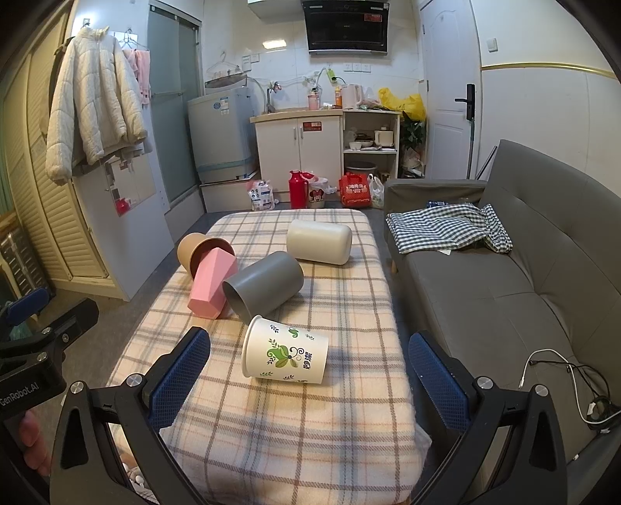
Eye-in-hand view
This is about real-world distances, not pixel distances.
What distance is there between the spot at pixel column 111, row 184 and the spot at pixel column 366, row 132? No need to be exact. approximately 199 cm
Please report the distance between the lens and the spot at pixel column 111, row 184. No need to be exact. approximately 91 cm
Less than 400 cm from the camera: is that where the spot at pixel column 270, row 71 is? yes
